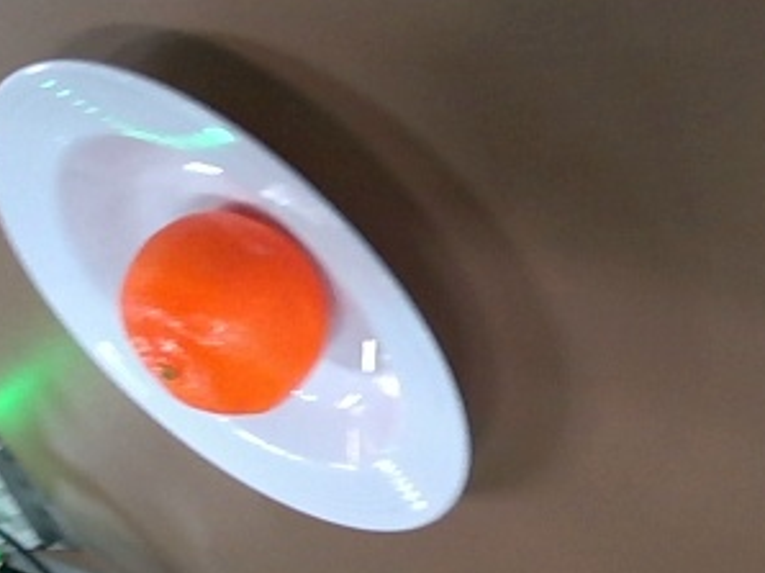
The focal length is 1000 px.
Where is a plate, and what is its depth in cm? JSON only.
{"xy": [101, 152], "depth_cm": 35.0}
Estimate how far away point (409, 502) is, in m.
0.374
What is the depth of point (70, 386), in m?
0.605
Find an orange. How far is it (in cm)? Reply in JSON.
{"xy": [224, 299], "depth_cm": 32.6}
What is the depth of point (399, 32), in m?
0.268
